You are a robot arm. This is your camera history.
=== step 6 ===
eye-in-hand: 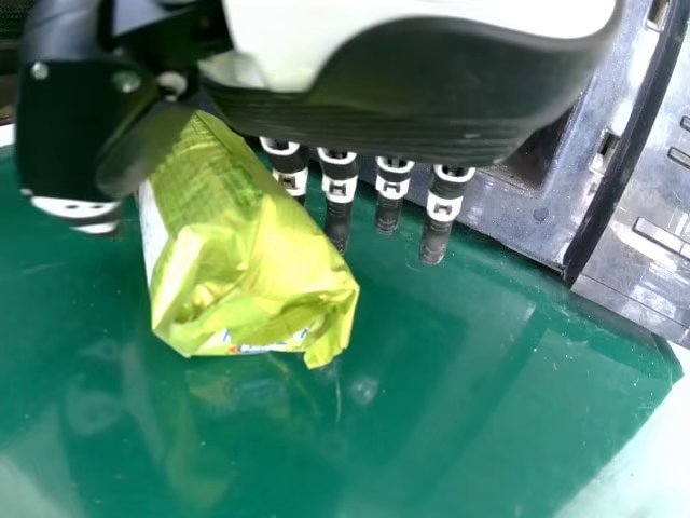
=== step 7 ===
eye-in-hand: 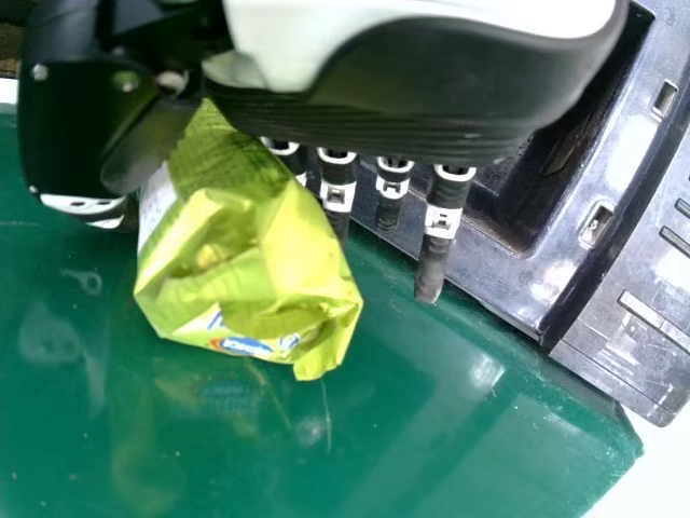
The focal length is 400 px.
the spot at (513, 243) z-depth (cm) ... 23
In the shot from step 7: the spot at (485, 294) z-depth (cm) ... 24
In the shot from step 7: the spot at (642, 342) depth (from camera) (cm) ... 18
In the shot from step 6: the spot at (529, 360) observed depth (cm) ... 15
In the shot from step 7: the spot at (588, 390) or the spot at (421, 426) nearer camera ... spot at (421, 426)
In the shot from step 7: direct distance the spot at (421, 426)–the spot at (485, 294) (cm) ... 14
